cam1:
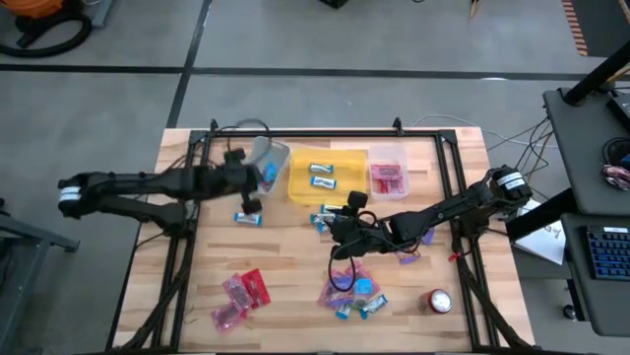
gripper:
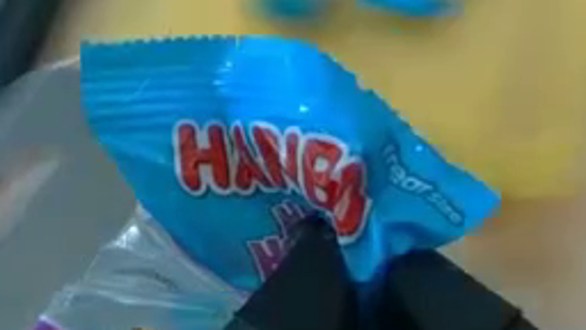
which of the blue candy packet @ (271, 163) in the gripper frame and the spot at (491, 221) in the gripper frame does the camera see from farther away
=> the spot at (491, 221) in the gripper frame
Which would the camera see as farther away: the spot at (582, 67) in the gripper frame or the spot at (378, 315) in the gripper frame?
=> the spot at (582, 67) in the gripper frame
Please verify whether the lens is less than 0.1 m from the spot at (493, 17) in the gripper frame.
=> nope
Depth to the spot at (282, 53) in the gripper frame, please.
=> around 0.108 m
